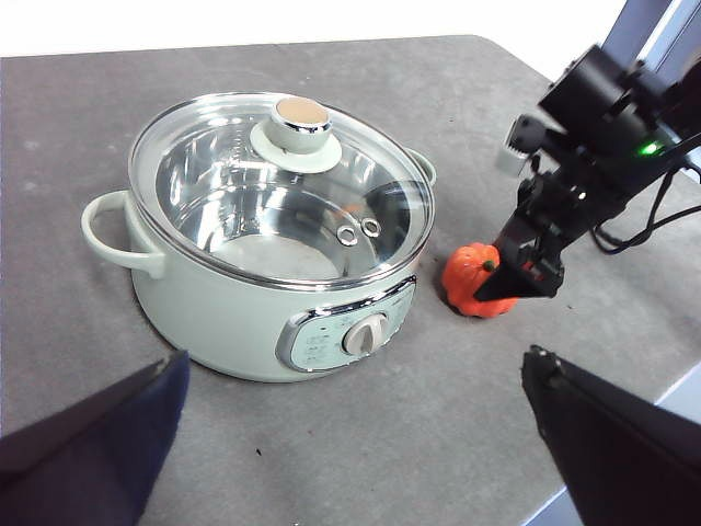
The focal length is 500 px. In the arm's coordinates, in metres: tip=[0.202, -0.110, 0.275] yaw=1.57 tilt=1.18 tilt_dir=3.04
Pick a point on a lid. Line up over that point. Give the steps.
Lid: at (278, 191)
Spot straight below the gripper: below the image
Offset right in the image ~ -0.037 m
Offset up in the image ~ 0.335 m
Image right, in the arm's axes = (cos(yaw), sin(yaw)) = (cos(1.57), sin(1.57)) = (0.001, 1.000)
Image up, in the arm's axes = (-sin(yaw), cos(yaw)) = (-1.000, 0.001)
Move = offset right * image right + offset up * image up = -0.037 * (0.001, 1.000) + 0.335 * (-1.000, 0.001) = (-0.335, -0.037) m
Target = tip + move = (0.202, -0.110) + (-0.335, -0.037) = (-0.133, -0.147) m
Length of the move = sqrt((-0.335)**2 + (-0.037)**2) = 0.337 m
Lined up already (within 0.02 m)? 0.337 >= 0.02, so no
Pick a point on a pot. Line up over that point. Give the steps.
Pot: at (278, 216)
Spot straight below the gripper: below the image
Offset right in the image ~ -0.034 m
Offset up in the image ~ 0.335 m
Image right, in the arm's axes = (cos(yaw), sin(yaw)) = (cos(1.57), sin(1.57)) = (0.001, 1.000)
Image up, in the arm's axes = (-sin(yaw), cos(yaw)) = (-1.000, 0.001)
Move = offset right * image right + offset up * image up = -0.034 * (0.001, 1.000) + 0.335 * (-1.000, 0.001) = (-0.335, -0.034) m
Target = tip + move = (0.202, -0.110) + (-0.335, -0.034) = (-0.133, -0.144) m
Length of the move = sqrt((-0.335)**2 + (-0.034)**2) = 0.337 m
Lined up already (within 0.02 m)? 0.337 >= 0.02, so no
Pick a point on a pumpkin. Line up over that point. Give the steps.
Pumpkin: at (473, 262)
Spot straight below the gripper: below the image
Offset right in the image ~ 0.168 m
Offset up in the image ~ 0.291 m
Image right, in the arm's axes = (cos(yaw), sin(yaw)) = (cos(1.57), sin(1.57)) = (0.001, 1.000)
Image up, in the arm's axes = (-sin(yaw), cos(yaw)) = (-1.000, 0.001)
Move = offset right * image right + offset up * image up = 0.168 * (0.001, 1.000) + 0.291 * (-1.000, 0.001) = (-0.291, 0.168) m
Target = tip + move = (0.202, -0.110) + (-0.291, 0.168) = (-0.089, 0.058) m
Length of the move = sqrt((-0.291)**2 + 0.168**2) = 0.336 m
Lined up already (within 0.02 m)? 0.336 >= 0.02, so no
